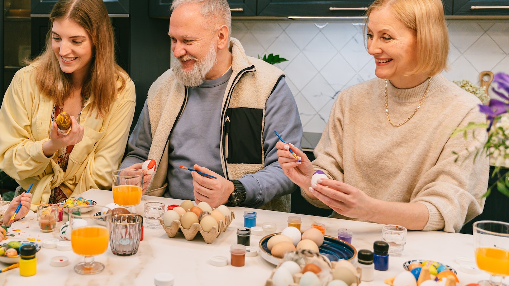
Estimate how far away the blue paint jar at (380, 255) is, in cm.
120.3
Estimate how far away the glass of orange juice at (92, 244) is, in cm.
117.6
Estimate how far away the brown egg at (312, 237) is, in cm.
128.0
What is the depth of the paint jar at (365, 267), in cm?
115.4
